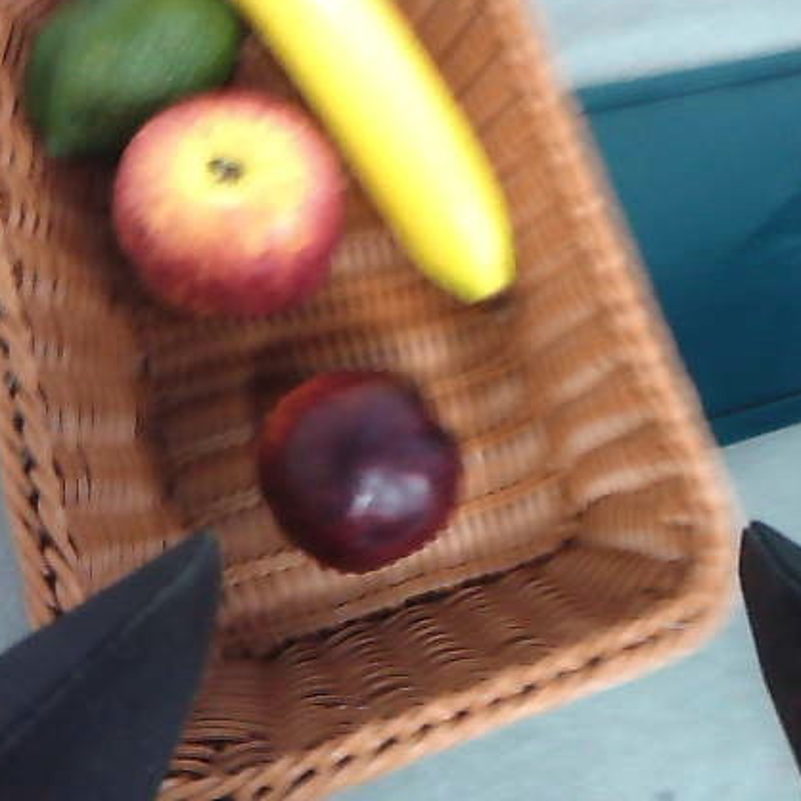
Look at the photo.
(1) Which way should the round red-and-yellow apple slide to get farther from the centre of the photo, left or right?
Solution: left
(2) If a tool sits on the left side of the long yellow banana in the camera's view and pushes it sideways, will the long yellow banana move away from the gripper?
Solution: no
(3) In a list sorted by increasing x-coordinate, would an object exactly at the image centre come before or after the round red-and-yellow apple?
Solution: after
